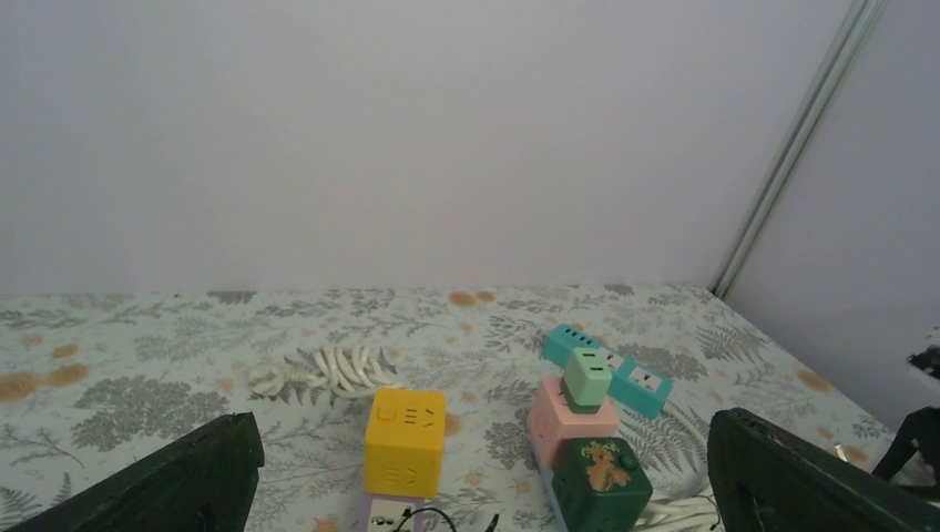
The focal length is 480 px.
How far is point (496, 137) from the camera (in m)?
0.627
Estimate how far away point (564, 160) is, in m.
0.680
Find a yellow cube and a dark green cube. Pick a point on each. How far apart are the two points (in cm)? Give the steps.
Yellow cube: at (406, 418), depth ≈ 37.5 cm
Dark green cube: at (602, 487), depth ≈ 36.1 cm
Difference across the image ≈ 15.8 cm
Depth difference = 37.5 - 36.1 = 1.4 cm
Straight-line distance = √(difference across the image² + depth difference²) = √(15.8² + 1.4²) = 15.9 cm
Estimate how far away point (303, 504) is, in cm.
39.1
